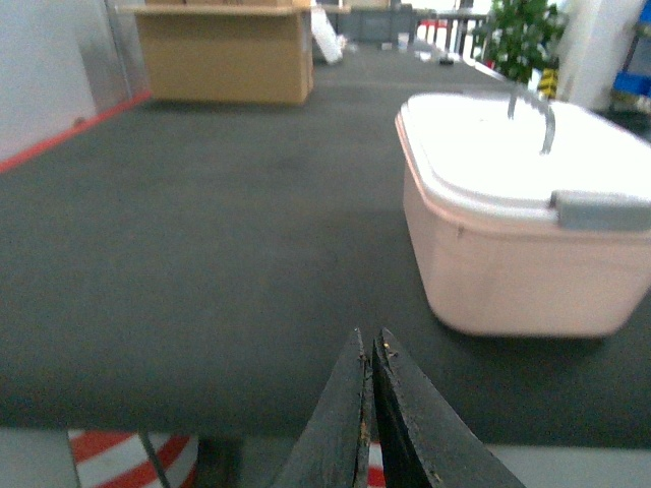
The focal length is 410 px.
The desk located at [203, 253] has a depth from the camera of 53 cm.
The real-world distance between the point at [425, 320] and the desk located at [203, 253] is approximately 29 cm.
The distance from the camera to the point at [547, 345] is 39 cm.
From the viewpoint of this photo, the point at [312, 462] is 6 cm away.
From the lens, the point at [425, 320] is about 42 cm away.
